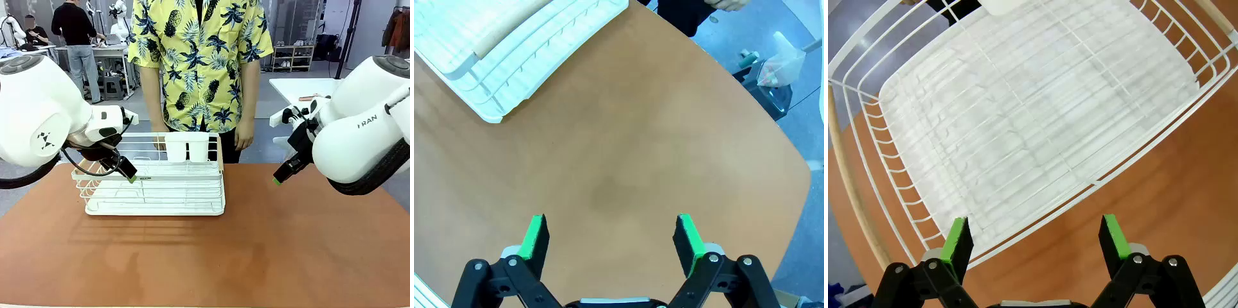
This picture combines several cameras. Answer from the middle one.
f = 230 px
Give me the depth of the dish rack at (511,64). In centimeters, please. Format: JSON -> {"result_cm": 28}
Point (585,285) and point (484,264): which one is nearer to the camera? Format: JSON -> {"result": "point (484,264)"}
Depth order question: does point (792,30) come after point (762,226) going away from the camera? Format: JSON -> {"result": true}
